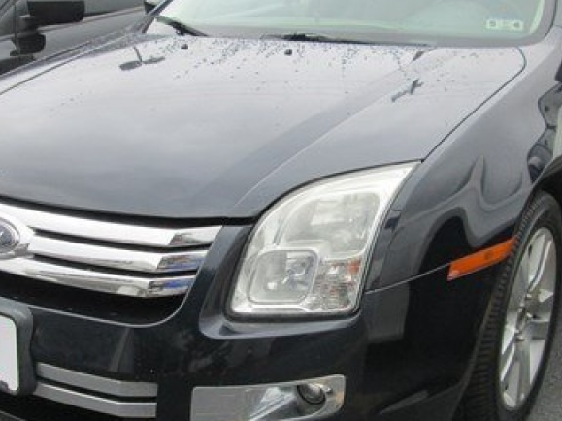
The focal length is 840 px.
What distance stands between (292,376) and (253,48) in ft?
4.22

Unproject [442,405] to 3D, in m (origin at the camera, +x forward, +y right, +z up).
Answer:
(1.95, 0.38, -0.46)

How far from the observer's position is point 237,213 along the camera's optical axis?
1.76 m

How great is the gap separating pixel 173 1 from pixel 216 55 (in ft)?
2.85

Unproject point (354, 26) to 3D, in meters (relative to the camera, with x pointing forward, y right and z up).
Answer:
(2.84, 0.25, 0.61)

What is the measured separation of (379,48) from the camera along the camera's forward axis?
2590 mm

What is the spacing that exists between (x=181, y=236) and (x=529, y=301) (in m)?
1.10

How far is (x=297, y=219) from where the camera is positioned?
1.78 metres

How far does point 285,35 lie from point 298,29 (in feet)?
0.26

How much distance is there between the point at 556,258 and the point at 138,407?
4.39ft

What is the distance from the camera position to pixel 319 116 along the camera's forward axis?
2051mm

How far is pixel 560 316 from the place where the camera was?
10.5ft

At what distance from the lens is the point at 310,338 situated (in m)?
1.72

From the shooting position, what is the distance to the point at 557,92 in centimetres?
240

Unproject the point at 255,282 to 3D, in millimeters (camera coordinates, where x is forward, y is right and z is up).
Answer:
(1757, -53, -152)

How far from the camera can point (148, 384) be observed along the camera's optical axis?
1756 mm

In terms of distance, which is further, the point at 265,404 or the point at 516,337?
the point at 516,337

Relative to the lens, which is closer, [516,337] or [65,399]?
[65,399]

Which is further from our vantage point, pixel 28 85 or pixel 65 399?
pixel 28 85

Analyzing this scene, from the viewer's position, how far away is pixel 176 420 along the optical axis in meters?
1.77

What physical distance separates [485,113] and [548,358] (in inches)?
35.9
